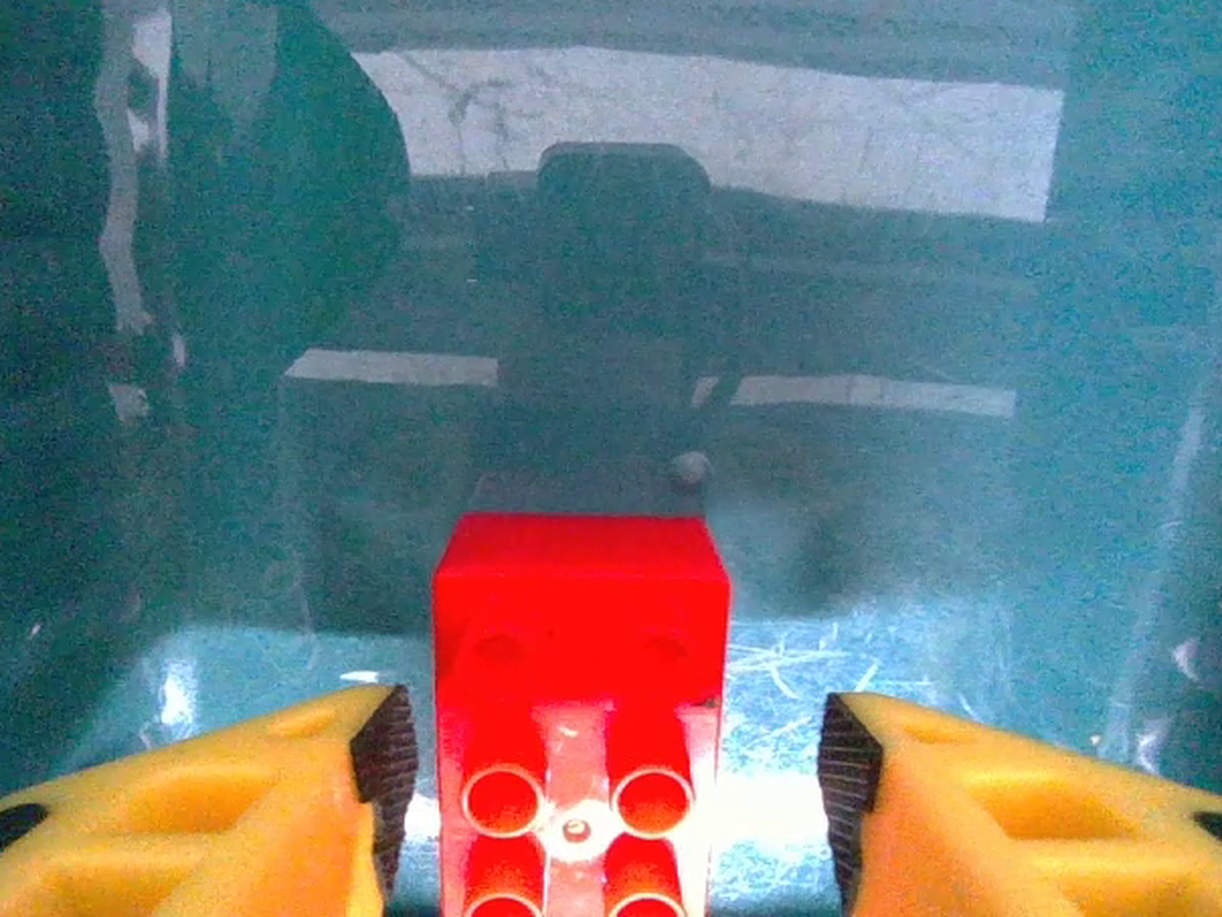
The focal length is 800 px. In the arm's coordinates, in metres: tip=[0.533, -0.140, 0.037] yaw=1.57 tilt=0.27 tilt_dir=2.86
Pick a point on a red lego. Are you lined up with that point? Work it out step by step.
Red lego: at (577, 624)
Spot straight below the gripper: (618, 728)
Error right in the image ~ -0.004 m
Error up in the image ~ 0.015 m
Image right, in the arm's axes = (cos(yaw), sin(yaw)) = (cos(1.57), sin(1.57)) = (0.001, 1.000)
Image up, in the arm's axes = (-sin(yaw), cos(yaw)) = (-1.000, 0.001)
Move = error right * image right + error up * image up = -0.004 * (0.001, 1.000) + 0.015 * (-1.000, 0.001) = (-0.015, -0.004) m
New position = tip + move = (0.533, -0.140) + (-0.015, -0.004) = (0.518, -0.144) m
Length of the move = sqrt((-0.015)**2 + (-0.004)**2) = 0.016 m
Lined up (within 0.02 m)? 0.016 < 0.02, so yes
